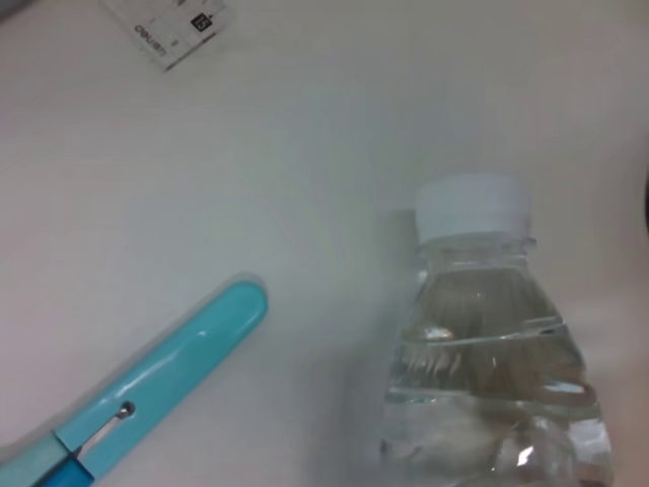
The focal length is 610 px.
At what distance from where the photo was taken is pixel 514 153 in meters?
0.214

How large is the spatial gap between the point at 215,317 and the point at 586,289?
124mm

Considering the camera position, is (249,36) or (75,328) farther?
(249,36)

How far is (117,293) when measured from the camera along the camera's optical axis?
0.185 metres

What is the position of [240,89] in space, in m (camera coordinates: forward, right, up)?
(0.202, -0.030, 0.051)

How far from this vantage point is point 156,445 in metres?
0.180

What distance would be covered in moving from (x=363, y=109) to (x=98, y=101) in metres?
0.085

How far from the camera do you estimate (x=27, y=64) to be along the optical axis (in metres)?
0.193

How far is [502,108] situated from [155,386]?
0.147 meters

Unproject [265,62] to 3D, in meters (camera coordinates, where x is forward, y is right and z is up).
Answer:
(0.205, -0.022, 0.061)

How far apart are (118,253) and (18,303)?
1.21 inches

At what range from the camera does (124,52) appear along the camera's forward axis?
0.650 ft

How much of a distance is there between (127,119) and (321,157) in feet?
0.205

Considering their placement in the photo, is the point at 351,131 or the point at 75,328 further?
the point at 351,131

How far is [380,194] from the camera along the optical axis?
8.02 inches

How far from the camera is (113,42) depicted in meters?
0.198

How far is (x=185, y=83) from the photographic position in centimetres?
20.0

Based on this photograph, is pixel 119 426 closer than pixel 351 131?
Yes

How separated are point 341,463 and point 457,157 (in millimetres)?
107

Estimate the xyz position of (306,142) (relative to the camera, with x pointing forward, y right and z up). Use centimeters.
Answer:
(20.3, -0.8, 3.4)

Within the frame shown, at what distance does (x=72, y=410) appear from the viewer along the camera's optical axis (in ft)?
0.584
